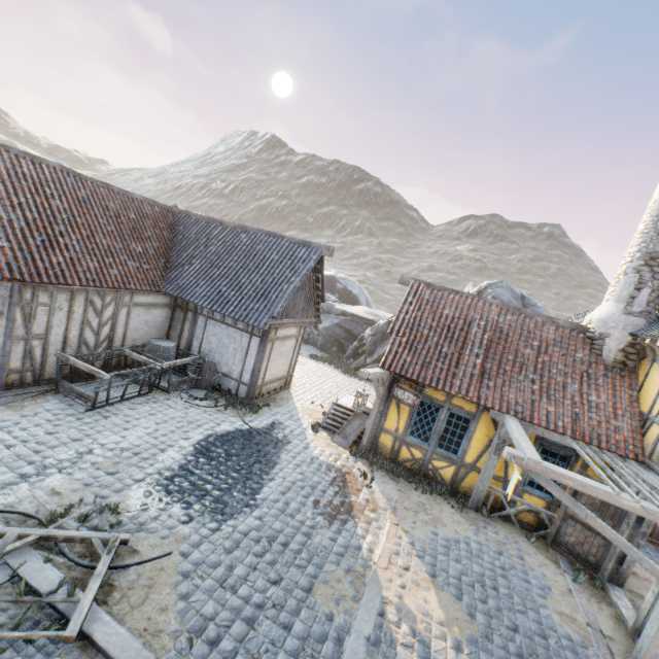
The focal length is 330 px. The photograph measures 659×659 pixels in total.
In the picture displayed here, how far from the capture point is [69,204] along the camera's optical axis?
9.94 m

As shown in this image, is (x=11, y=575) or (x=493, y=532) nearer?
(x=11, y=575)

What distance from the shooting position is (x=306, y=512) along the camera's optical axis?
287 inches

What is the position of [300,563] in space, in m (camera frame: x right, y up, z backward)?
(-0.53, -4.24, -5.96)

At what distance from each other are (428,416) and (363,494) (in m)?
2.97

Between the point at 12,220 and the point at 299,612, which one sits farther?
the point at 12,220

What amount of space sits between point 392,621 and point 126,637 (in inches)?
154

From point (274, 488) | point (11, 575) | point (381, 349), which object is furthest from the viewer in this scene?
point (381, 349)

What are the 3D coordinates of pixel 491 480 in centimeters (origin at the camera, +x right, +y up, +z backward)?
(457, -425, -928)

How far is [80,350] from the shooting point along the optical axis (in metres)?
9.74

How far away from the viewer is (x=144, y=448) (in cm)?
782

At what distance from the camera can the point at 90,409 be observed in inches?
336

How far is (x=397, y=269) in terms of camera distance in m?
76.6

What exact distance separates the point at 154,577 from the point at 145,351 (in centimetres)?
796

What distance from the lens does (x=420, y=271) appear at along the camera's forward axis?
7650cm

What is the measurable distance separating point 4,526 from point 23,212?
25.2 feet

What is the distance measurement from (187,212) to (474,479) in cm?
1455

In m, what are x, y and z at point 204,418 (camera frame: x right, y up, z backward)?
(-3.76, -2.67, -9.89)

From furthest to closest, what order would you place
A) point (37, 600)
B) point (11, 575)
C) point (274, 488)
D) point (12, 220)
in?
1. point (12, 220)
2. point (274, 488)
3. point (11, 575)
4. point (37, 600)

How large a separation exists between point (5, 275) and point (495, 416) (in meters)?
12.5

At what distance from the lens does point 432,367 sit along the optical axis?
9711 millimetres

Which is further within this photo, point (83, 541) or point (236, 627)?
point (83, 541)

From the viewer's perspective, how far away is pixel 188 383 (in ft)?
36.8
